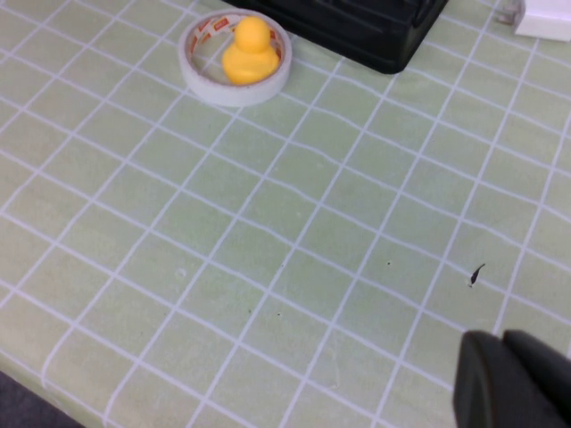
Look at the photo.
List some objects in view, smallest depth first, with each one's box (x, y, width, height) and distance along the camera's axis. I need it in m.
- yellow rubber duck: [221, 16, 58, 69]; 0.434 m
- black plastic tray: [225, 0, 223, 74]; 0.448 m
- white tape roll: [178, 9, 115, 98]; 0.463 m

